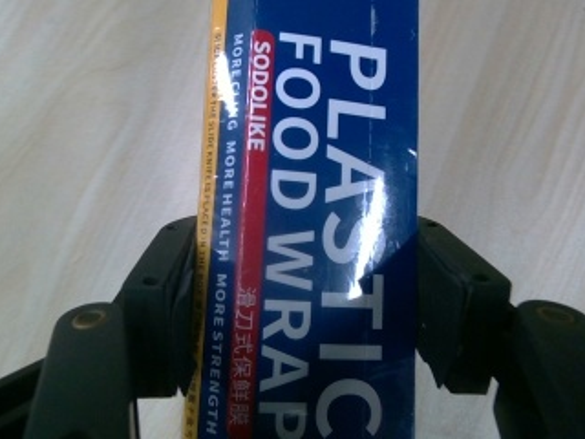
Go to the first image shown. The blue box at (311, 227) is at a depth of 8 cm.
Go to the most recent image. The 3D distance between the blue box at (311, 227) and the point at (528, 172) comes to 13 cm.
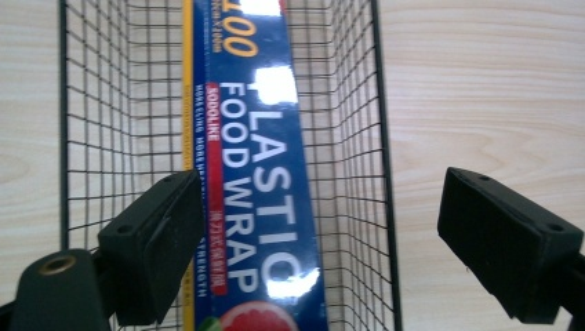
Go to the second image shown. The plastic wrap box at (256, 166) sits 12 cm from the camera.
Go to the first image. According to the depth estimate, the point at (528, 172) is 17 cm from the camera.
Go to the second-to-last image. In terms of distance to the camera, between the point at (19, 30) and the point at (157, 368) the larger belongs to the point at (19, 30).
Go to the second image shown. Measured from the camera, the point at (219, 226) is 12 cm away.
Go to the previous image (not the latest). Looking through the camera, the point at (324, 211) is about 8 cm away.
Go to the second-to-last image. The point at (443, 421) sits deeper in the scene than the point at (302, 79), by 6 cm.
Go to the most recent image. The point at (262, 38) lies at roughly 14 cm from the camera.
